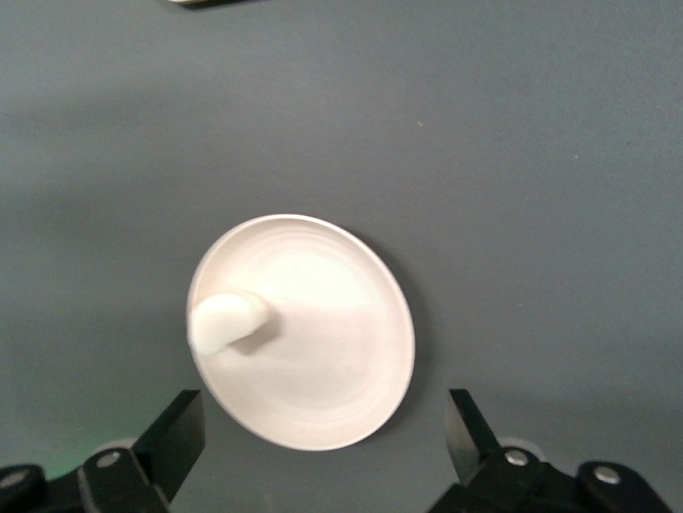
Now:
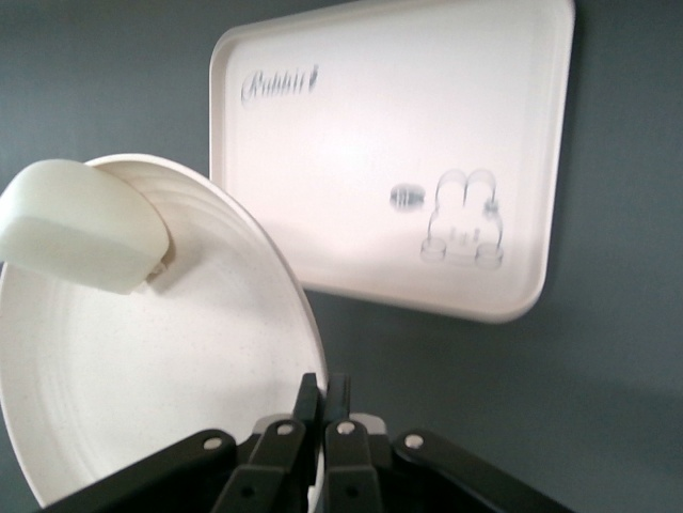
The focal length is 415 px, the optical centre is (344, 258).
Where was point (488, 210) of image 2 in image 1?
out of view
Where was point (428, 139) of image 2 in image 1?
out of view
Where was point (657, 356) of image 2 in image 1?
out of view
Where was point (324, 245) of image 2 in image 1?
out of view
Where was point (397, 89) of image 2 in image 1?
out of view
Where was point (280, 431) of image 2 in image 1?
on the gripper
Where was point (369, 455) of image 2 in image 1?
on the gripper
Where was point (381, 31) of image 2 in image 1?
out of view
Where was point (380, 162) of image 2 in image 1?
out of view
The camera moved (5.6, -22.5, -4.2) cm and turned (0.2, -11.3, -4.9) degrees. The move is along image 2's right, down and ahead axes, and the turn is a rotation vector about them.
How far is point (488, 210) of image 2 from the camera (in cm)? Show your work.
Match in image 1: out of view, so can't triangulate
Depth by eye ≈ 28.3 cm
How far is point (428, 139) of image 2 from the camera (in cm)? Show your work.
Match in image 1: out of view, so can't triangulate
Depth by eye ≈ 30.0 cm
